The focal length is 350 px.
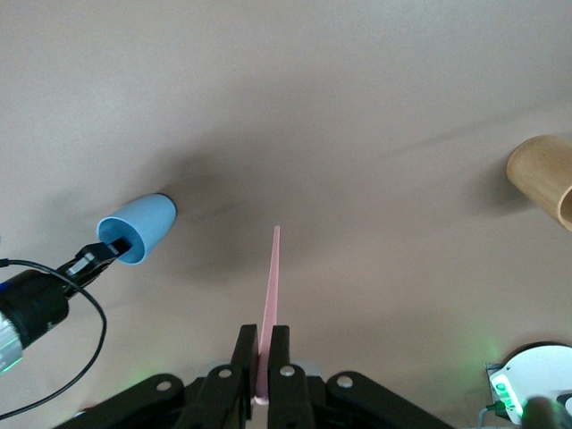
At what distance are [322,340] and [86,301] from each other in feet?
1.57

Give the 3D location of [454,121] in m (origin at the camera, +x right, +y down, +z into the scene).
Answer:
(0.222, -0.126, 0.459)

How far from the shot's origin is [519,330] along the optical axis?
2.018ft

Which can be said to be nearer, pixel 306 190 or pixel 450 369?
pixel 306 190

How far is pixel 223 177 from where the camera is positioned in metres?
0.54

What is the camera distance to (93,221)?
604 millimetres

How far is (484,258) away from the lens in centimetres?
55.3

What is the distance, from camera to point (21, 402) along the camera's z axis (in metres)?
0.90

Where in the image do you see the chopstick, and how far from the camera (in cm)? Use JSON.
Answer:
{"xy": [268, 305], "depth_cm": 19.1}

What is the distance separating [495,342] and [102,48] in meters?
0.81

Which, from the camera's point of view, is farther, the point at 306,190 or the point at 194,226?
the point at 194,226

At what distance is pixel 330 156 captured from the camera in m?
0.50

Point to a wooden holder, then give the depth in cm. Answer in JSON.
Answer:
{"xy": [546, 176], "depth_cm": 39.6}

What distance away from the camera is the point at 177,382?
11.0 cm

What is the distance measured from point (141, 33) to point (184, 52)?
60 mm

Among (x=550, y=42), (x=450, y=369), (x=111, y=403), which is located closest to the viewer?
(x=111, y=403)

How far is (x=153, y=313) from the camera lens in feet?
2.29

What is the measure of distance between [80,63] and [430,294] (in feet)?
2.14

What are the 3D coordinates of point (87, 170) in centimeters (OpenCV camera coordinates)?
(-32.7, -7.4, 55.8)
